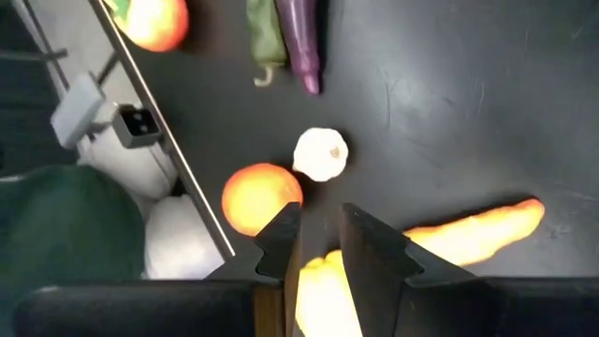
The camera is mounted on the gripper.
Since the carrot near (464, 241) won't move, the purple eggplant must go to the right in the image to meet it.
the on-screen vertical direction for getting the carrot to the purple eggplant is up
